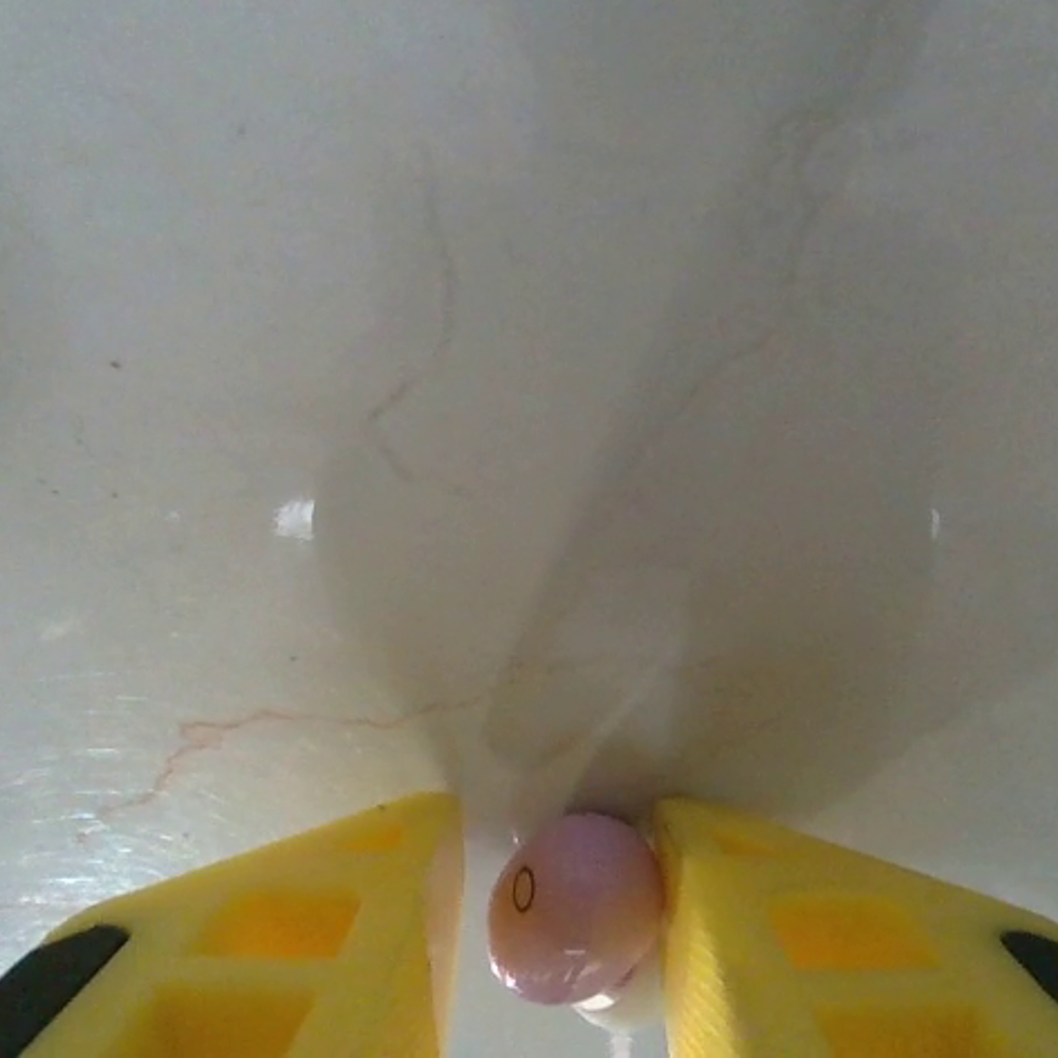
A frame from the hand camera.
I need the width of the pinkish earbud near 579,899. 1.7cm.
